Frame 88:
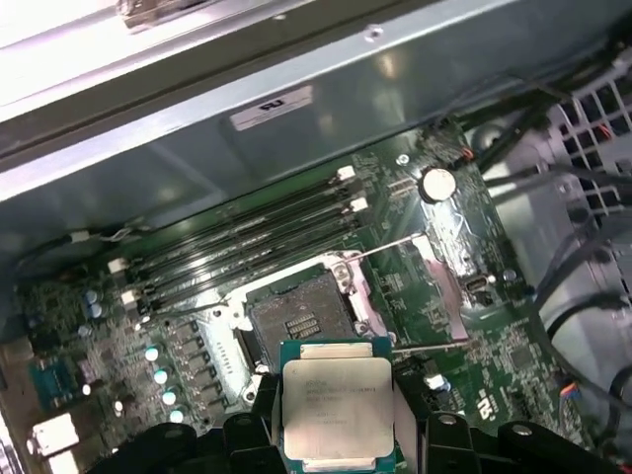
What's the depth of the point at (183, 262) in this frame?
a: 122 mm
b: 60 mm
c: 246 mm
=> c
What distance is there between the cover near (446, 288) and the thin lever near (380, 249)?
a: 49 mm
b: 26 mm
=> a
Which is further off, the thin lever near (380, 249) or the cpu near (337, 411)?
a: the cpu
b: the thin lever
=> b
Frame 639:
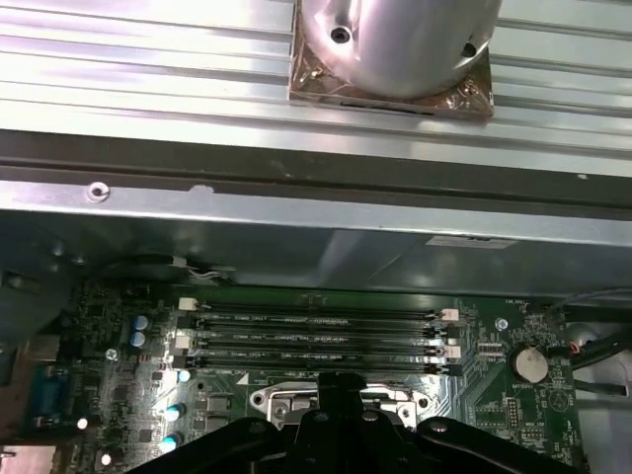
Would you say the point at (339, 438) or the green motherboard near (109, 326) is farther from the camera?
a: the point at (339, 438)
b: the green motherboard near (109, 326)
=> b
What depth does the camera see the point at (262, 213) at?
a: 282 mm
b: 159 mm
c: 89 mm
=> c
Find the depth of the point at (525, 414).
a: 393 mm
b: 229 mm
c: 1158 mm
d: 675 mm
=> b
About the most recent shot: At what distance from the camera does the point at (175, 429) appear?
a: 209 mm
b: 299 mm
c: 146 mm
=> a
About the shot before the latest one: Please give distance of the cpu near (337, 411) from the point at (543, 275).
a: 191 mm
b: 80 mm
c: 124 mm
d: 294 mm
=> a
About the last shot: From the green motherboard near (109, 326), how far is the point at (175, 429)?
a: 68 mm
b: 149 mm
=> a
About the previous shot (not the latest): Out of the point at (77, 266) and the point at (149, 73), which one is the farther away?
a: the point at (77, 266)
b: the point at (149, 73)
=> a
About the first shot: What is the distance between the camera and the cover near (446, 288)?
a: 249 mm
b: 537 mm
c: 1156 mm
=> a
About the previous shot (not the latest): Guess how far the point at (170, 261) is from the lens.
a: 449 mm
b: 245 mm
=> b
